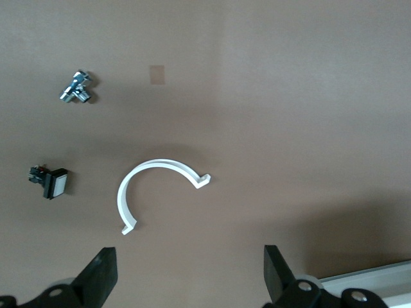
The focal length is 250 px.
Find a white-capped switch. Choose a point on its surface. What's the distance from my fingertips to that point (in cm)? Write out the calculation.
Where the fingertips would meet: at (192, 250), depth ≈ 16.4 cm
White-capped switch: at (50, 181), depth ≈ 42.5 cm
Ahead = object depth − fingertip depth = 42.5 − 16.4 = 26.1 cm
Right of the fingertips ≈ -25.9 cm
Down from the fingertips ≈ -1.9 cm
Distance = √(ahead² + right² + down²) = √(26.1² + (-25.9)² + (-1.9)²) = 36.8 cm
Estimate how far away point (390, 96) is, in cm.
39.6
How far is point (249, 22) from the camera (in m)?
0.37
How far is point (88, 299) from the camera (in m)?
0.12
